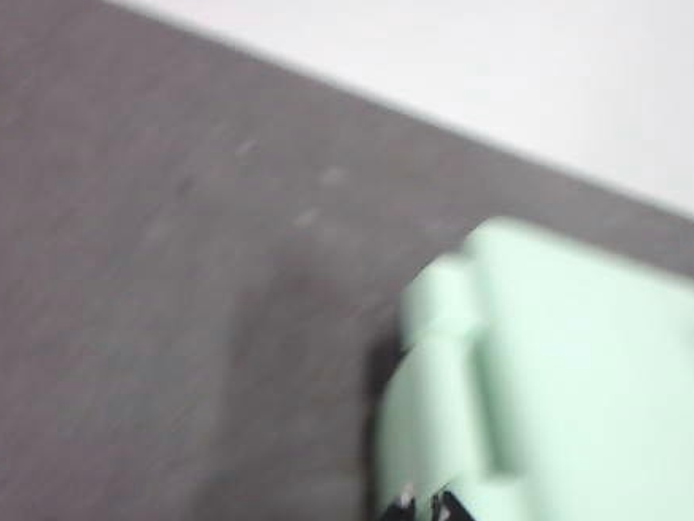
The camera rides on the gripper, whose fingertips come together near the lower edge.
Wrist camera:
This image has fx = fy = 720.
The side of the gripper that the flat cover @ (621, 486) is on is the right.
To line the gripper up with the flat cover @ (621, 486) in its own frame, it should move 0.063 metres right and 0.055 metres down.
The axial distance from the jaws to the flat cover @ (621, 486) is 0.100 metres.
